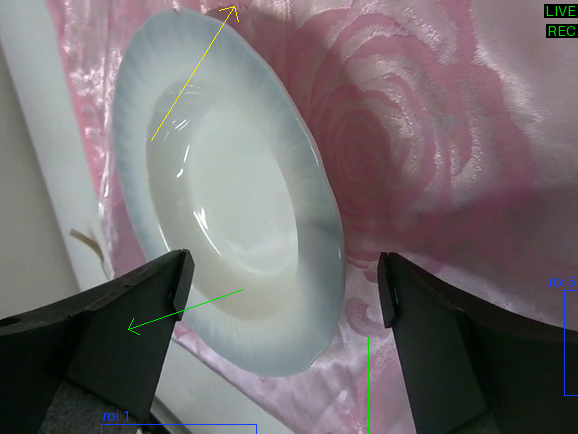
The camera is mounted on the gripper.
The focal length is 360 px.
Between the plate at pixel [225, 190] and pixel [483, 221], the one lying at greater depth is the plate at pixel [225, 190].
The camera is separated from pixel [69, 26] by 0.336 metres.
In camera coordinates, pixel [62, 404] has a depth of 0.073 metres.
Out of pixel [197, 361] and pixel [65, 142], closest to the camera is pixel [197, 361].
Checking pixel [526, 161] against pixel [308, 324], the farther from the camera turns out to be pixel [308, 324].
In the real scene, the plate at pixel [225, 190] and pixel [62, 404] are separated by 0.170 metres, point to point.
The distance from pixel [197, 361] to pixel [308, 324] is 0.252 metres.
